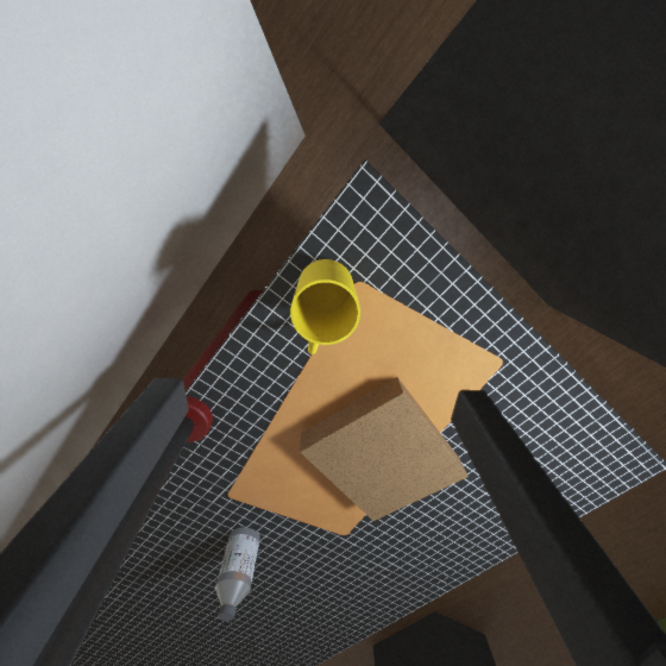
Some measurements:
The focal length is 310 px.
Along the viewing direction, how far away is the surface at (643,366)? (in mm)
Around 1283 millimetres.

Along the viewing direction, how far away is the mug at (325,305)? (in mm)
Around 466 millimetres.

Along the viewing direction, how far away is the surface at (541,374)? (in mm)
Around 535 millimetres.

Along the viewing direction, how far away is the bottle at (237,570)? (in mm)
Around 622 millimetres.

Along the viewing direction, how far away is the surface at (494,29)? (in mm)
Around 323 millimetres.

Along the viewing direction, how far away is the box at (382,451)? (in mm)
Around 538 millimetres.

